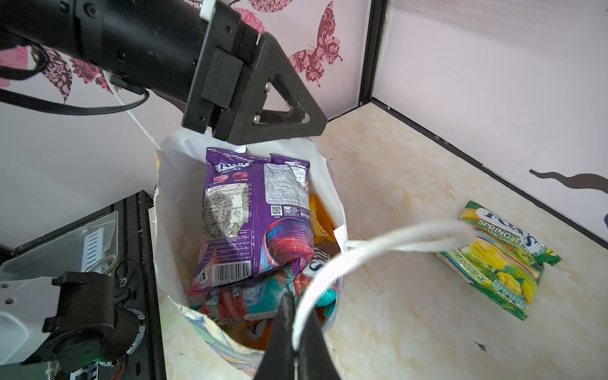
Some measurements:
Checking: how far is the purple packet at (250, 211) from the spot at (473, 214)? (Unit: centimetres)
Roughly 41.9 cm.

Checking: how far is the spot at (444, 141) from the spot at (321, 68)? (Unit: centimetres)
Roughly 38.3 cm.

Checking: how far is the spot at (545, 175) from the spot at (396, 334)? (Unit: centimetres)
Roughly 43.2 cm.

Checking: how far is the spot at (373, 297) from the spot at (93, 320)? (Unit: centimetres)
Roughly 37.7 cm.

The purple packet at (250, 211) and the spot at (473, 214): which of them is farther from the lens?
The spot at (473, 214).

